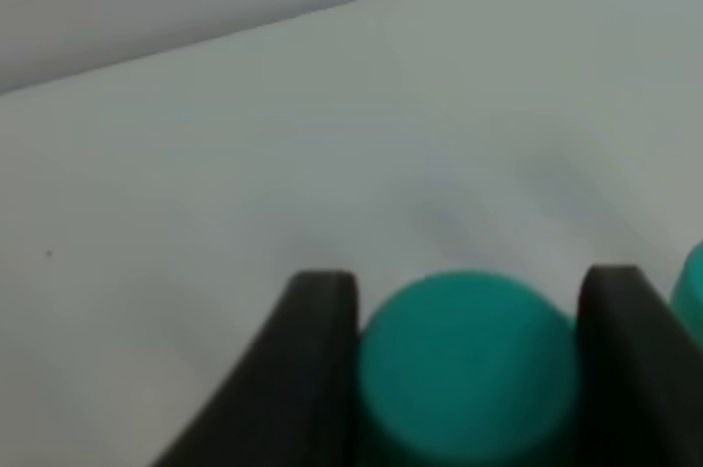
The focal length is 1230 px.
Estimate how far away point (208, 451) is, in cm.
8.1
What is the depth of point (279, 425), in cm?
8.4
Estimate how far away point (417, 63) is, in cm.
40.6
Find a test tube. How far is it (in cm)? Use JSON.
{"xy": [468, 401], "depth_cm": 10.2}
